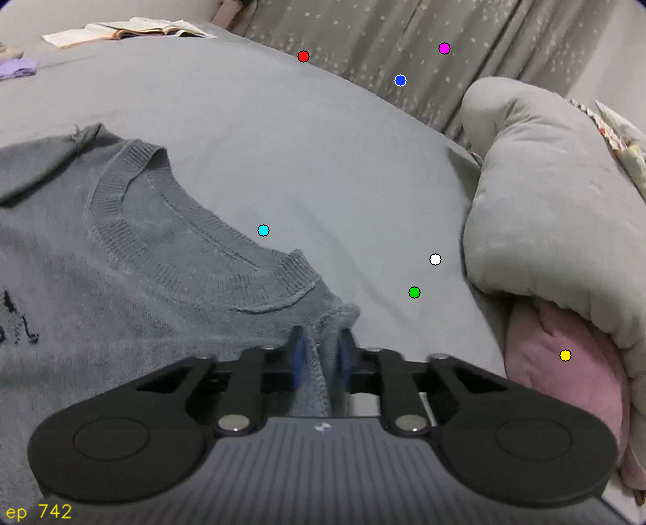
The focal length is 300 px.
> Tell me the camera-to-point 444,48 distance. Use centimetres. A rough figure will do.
146
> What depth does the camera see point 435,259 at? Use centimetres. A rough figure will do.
30
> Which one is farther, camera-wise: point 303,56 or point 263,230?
point 303,56
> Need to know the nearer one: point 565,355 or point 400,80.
point 565,355
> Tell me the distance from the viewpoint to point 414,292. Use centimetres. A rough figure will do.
24
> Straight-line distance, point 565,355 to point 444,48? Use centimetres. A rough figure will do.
203
